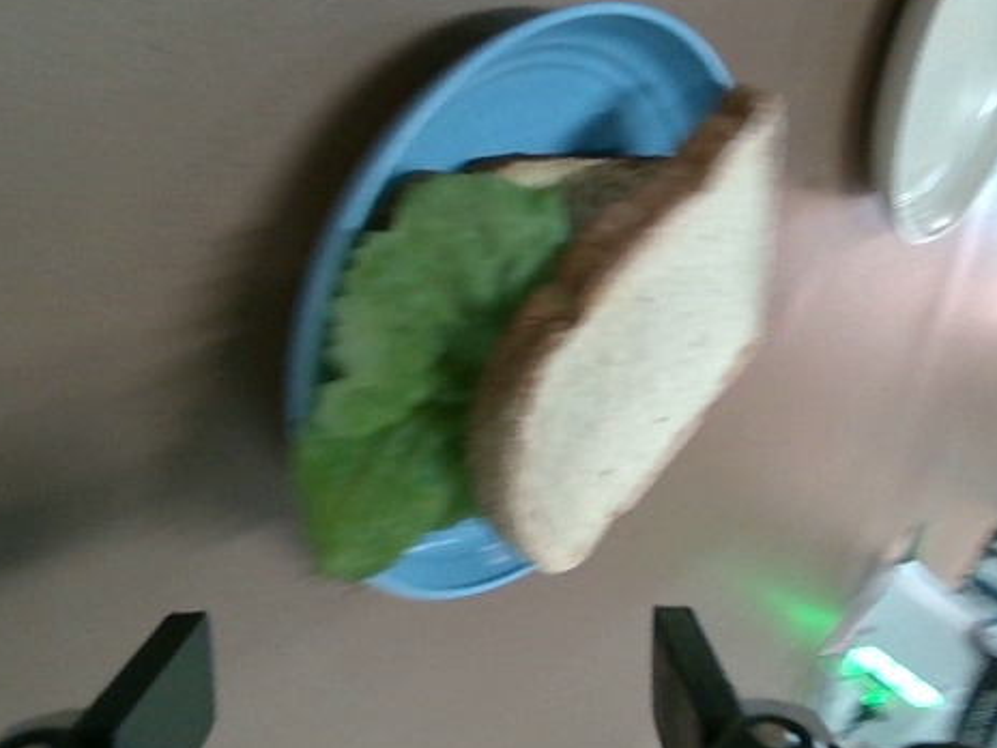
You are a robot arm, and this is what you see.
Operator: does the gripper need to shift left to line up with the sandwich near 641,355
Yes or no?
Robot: no
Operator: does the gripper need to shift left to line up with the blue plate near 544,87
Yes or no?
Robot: no
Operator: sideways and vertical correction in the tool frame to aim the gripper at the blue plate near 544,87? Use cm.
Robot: right 2.7 cm / up 12.4 cm
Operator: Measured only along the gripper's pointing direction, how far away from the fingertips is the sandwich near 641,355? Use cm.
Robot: 7.6 cm
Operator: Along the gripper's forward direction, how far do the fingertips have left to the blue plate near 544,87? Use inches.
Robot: 3.8 in
